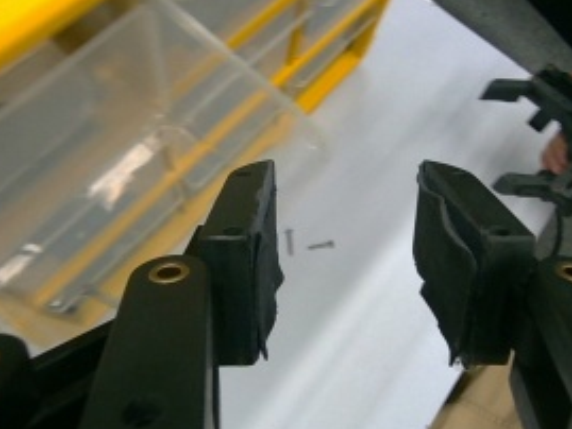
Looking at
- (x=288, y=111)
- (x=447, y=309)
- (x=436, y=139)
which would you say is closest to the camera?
(x=447, y=309)

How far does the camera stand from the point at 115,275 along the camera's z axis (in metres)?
0.384

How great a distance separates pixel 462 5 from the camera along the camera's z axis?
1.348 m

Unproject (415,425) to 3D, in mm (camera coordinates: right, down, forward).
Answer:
(116, 188, 400)

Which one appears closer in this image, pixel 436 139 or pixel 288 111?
pixel 288 111

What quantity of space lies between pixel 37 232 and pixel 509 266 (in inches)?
7.89

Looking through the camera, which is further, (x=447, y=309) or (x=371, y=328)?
(x=371, y=328)

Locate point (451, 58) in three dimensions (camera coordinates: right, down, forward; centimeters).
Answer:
(19.3, -18.2, 52.4)

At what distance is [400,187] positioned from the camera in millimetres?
470

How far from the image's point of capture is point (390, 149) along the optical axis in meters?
0.481

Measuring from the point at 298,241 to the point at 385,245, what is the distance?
86 mm

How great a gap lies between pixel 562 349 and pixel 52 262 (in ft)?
0.851

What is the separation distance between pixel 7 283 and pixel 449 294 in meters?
0.222

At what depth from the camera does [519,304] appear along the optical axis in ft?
0.262

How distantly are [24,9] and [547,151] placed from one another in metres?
0.432

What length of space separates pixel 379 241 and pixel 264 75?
0.205 meters

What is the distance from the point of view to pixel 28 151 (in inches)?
6.36

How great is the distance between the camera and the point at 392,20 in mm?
531

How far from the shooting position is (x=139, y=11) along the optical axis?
0.511ft

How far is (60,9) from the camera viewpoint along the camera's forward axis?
138 millimetres

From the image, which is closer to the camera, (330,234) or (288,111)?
(288,111)

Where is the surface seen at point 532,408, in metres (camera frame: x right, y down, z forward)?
(0.040, 0.032, 0.072)

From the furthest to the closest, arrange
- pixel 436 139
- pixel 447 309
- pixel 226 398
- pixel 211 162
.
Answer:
pixel 436 139
pixel 226 398
pixel 211 162
pixel 447 309
